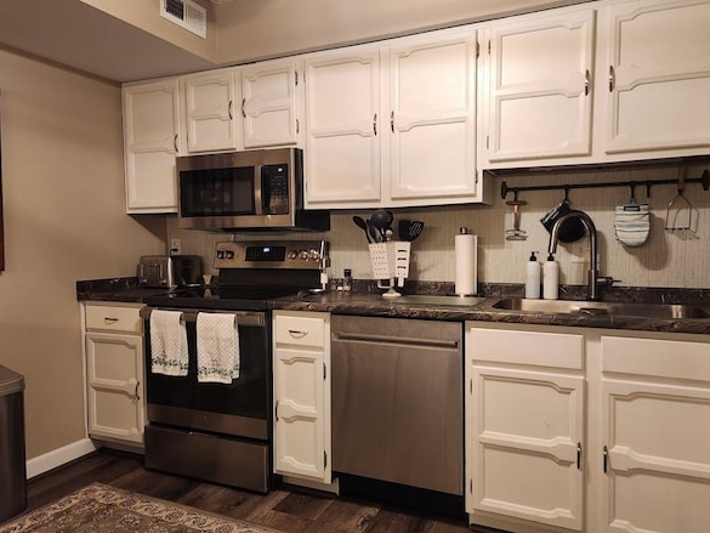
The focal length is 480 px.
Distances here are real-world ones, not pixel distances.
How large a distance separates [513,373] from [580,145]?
0.99m

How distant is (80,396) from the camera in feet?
9.24

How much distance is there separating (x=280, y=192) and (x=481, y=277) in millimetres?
1137

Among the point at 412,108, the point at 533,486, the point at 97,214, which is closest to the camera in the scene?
the point at 533,486

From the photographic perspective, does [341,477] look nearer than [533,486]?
No

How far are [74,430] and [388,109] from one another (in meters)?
2.47

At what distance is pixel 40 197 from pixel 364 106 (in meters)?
1.76

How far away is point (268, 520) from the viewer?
83.8 inches

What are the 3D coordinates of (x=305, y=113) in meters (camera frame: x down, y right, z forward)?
(-0.80, -0.26, 2.53)

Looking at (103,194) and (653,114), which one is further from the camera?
(103,194)

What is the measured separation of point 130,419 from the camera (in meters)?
2.71

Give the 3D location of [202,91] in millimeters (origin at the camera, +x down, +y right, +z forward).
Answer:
(-1001, -874, 2782)

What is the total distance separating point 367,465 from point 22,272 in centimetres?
197

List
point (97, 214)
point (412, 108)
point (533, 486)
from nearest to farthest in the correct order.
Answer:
point (533, 486) → point (412, 108) → point (97, 214)

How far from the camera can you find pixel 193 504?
7.46ft

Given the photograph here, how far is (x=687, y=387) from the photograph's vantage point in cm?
165

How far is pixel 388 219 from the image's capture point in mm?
2381

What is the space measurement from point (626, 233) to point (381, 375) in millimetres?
1267

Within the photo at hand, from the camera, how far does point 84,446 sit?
281 centimetres

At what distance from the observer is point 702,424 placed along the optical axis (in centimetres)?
164

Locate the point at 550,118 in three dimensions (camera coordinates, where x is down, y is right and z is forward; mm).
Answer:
(-634, 837, 2053)

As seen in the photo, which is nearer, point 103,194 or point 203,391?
point 203,391

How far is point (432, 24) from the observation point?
221 centimetres
